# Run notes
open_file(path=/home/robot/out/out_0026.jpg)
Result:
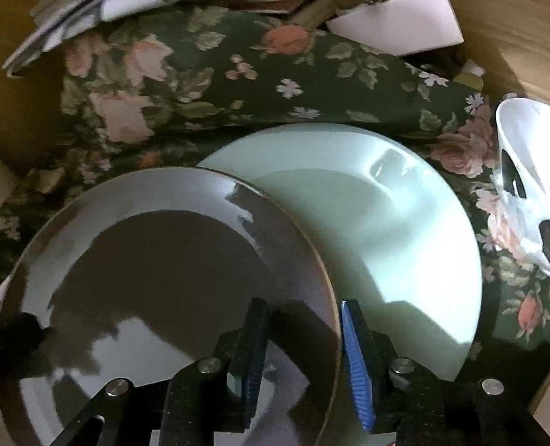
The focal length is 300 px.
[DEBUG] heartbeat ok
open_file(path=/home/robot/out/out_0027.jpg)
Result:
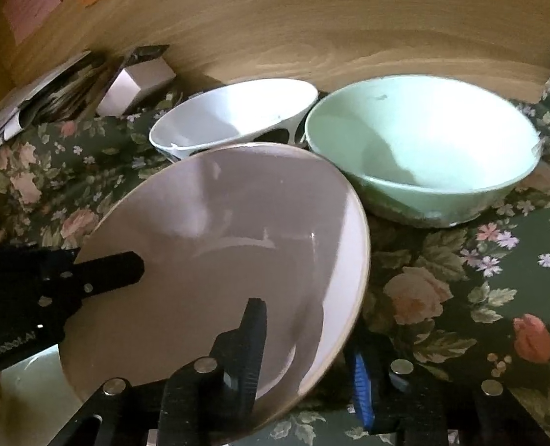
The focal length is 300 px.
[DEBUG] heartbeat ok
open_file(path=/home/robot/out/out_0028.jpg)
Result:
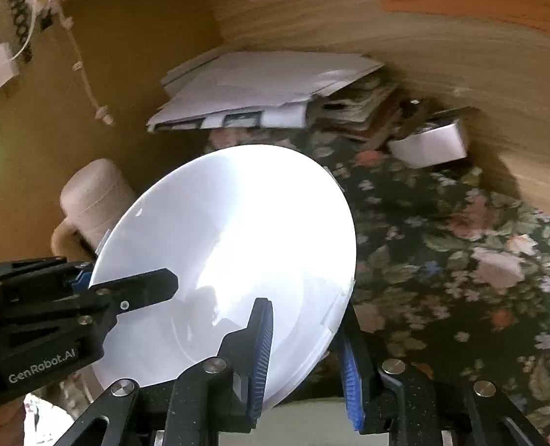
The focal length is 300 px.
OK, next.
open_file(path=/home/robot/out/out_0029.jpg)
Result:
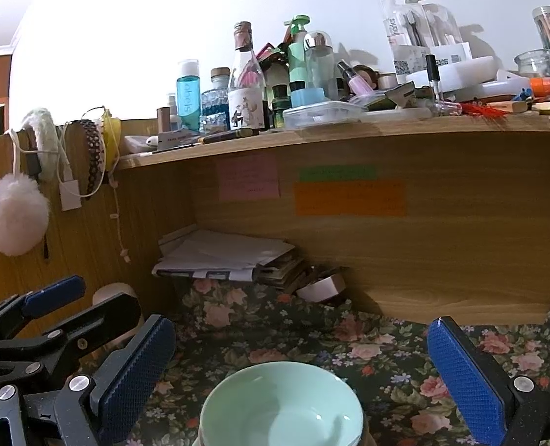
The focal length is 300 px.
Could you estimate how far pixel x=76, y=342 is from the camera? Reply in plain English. Somewhere near 9.9 centimetres.
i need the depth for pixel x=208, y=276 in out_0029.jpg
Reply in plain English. I'd say 49.4 centimetres.
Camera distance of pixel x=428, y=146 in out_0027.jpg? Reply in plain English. Estimated at 20.1 centimetres.
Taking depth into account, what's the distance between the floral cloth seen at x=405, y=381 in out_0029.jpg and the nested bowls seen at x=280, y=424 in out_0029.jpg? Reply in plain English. roughly 20.0 centimetres
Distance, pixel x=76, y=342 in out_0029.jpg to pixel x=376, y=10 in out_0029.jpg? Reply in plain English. The distance is about 58.3 centimetres.
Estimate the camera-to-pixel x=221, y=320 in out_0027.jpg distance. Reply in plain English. Roughly 15.3 centimetres.
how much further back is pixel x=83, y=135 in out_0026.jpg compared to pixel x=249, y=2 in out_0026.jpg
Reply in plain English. Around 10.6 centimetres, I think.
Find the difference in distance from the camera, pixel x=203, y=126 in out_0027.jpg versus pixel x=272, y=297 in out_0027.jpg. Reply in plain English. That's about 13.1 centimetres.
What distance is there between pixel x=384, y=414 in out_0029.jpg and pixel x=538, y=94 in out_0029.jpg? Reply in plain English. About 40.7 centimetres, straight-line.
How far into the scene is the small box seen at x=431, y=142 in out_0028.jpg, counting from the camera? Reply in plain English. The depth is 24.0 centimetres.
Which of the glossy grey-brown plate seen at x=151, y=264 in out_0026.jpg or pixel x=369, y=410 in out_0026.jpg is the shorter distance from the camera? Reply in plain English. Pixel x=369, y=410 in out_0026.jpg is the nearer one.
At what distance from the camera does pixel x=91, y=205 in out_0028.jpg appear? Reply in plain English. Estimated at 27.2 centimetres.
